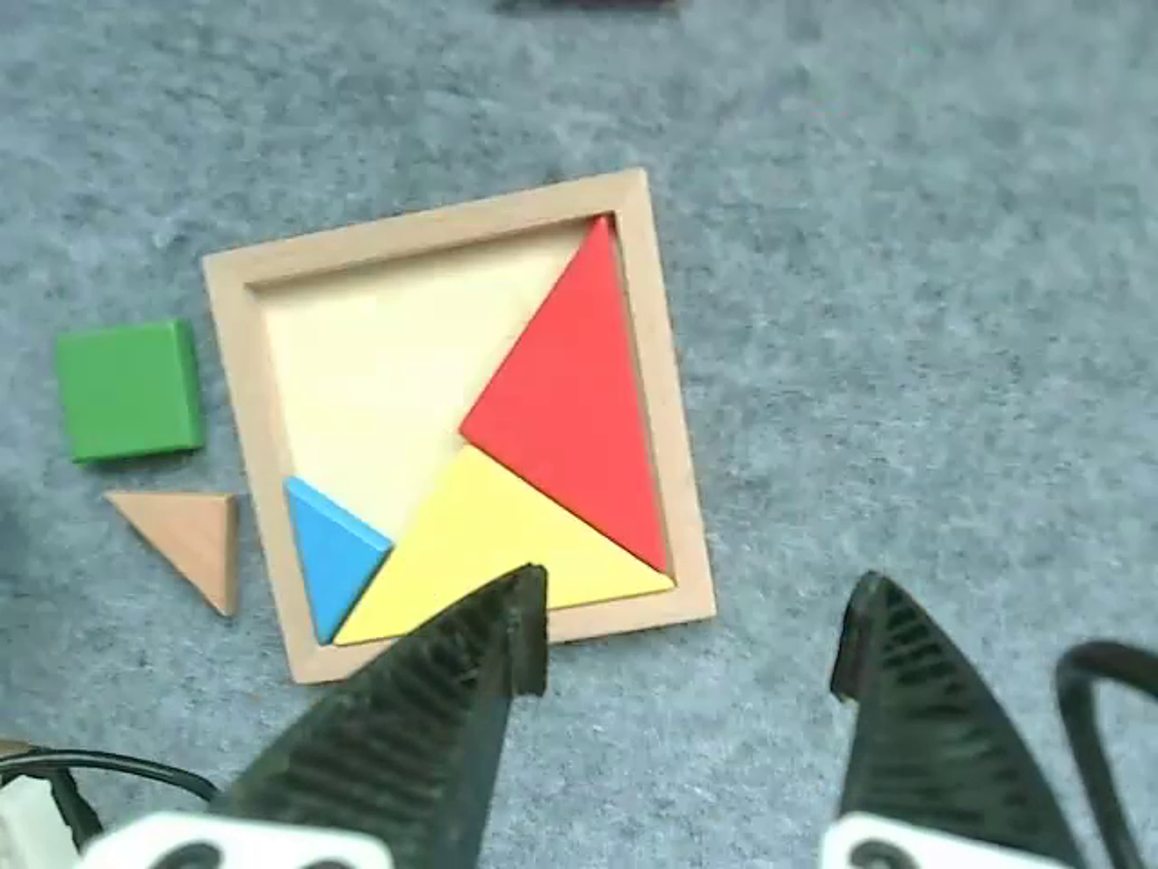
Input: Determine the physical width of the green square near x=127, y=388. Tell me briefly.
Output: The green square near x=127, y=388 is approximately 3.7 cm in width.
